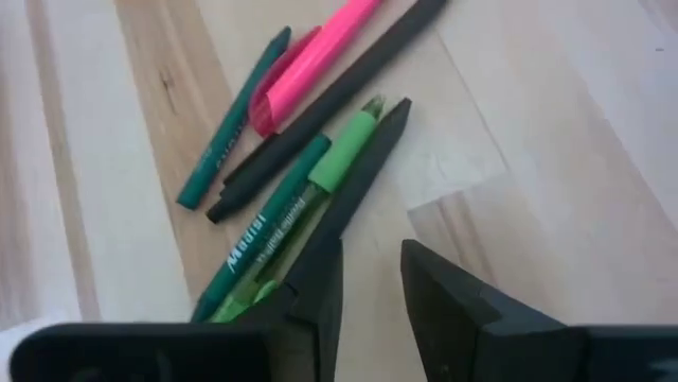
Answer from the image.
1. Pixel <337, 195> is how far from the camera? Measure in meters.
0.131 m
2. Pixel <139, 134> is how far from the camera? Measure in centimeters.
14.9 cm
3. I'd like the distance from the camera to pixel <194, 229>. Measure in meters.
0.138 m
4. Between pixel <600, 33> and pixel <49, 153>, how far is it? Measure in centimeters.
24.2 cm
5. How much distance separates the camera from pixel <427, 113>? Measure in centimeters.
14.0 cm
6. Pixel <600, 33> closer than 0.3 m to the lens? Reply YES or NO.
YES
